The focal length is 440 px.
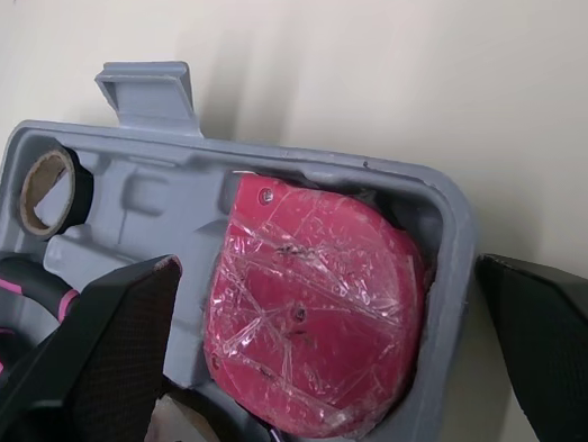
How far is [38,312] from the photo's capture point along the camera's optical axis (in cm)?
19.1

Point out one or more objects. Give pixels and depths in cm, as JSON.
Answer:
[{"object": "pink tape measure", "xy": [318, 306], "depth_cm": 10.4}]

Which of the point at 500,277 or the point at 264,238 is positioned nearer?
the point at 500,277

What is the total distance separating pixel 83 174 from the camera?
7.06 inches

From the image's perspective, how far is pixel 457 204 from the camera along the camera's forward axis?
9.0cm

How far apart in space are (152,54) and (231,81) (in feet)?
0.164

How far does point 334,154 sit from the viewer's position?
0.106 metres

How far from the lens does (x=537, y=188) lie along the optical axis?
0.096 m

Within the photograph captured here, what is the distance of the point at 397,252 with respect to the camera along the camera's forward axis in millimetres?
94

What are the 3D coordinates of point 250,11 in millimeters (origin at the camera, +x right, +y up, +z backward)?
(-15, 72, -152)

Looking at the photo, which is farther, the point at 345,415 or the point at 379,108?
the point at 379,108

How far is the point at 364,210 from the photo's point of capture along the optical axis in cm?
10.0

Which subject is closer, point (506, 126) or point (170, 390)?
point (506, 126)

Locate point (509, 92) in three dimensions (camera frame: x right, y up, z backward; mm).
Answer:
(51, 30, -103)

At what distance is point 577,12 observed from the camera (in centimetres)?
10.0

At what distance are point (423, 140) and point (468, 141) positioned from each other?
0.037 feet

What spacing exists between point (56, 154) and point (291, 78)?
11.0 cm
